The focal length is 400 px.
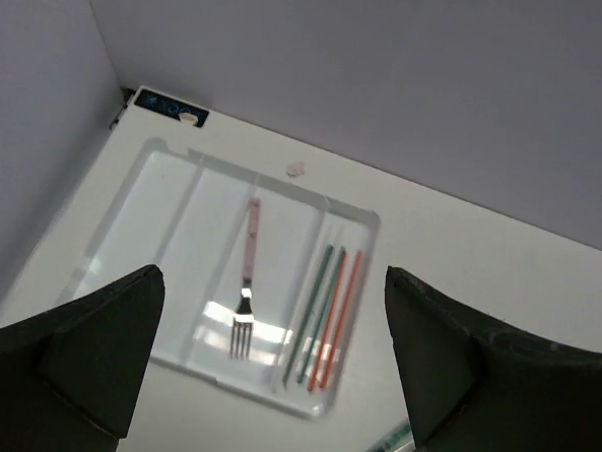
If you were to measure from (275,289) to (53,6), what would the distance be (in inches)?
16.19

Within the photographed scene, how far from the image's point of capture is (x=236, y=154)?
0.579 meters

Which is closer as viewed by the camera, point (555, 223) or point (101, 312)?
point (101, 312)

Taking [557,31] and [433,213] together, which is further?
[433,213]

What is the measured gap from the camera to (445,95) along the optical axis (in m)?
0.448

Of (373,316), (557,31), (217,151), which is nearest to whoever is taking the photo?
(557,31)

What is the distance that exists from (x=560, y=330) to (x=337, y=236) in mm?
339

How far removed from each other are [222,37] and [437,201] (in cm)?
37.7

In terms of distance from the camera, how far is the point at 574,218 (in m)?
0.573

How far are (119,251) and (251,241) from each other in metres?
0.169

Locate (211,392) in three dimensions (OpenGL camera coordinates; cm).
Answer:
(-10.5, -19.5, -45.8)

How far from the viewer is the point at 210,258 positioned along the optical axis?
1.686 feet

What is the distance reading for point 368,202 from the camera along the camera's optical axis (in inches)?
23.06

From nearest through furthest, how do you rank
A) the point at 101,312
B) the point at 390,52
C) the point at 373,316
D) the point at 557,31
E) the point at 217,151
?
the point at 101,312, the point at 557,31, the point at 390,52, the point at 373,316, the point at 217,151

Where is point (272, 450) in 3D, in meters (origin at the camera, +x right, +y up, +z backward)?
(-0.033, -0.256, -0.447)

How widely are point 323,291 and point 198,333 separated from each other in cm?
16.6

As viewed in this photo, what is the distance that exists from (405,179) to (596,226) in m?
0.271

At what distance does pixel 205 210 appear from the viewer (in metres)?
0.537

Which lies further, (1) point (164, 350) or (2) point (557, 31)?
(1) point (164, 350)

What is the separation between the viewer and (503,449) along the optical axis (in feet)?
0.234

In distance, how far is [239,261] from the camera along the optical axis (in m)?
0.519

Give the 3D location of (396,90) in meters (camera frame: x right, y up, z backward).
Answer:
(0.109, 0.155, -0.462)

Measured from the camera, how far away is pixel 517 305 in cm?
56.5
